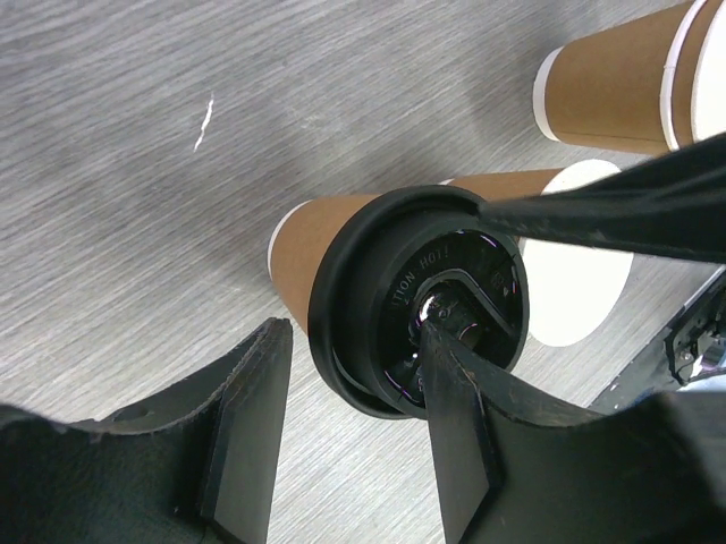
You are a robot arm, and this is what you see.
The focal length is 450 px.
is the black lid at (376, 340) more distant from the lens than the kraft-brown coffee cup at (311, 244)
no
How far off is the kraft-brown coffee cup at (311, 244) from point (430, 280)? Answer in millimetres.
49 mm
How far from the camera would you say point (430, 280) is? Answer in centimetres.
14.4 cm
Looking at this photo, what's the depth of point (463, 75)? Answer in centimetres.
26.0 cm
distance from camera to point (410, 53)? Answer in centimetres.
23.8 cm
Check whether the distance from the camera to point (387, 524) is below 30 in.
yes
